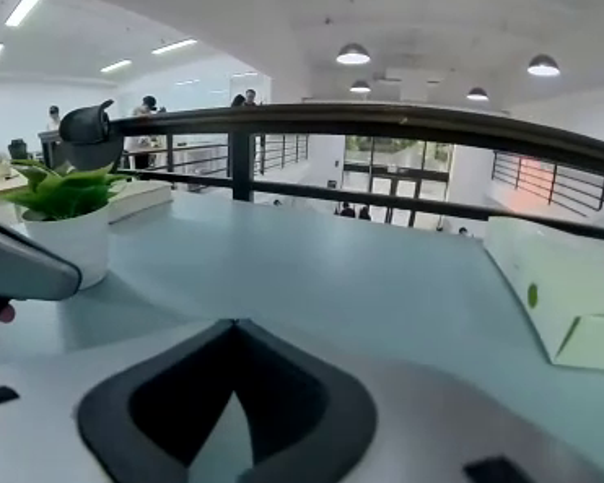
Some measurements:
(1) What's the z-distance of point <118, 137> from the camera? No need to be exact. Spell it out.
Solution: sixty-one centimetres
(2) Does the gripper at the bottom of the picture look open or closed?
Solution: Its dark fingers appear to meet at the tips, so it looks closed.
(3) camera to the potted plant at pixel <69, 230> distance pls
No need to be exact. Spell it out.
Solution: twenty centimetres
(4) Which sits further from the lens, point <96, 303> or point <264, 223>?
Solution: point <264, 223>
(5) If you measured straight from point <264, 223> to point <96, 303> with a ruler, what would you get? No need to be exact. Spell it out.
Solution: thirty-five centimetres
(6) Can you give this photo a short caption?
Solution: A robot gripper's view over a pale tabletop beside a dark railing in a bright, open indoor space.
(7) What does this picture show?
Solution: A gripper points over a pale blue-green table with a leafy plant in a white pot on the left and a pale green box on the right, while a dark railing, people, hanging lamps and glass doors can be seen beyond.
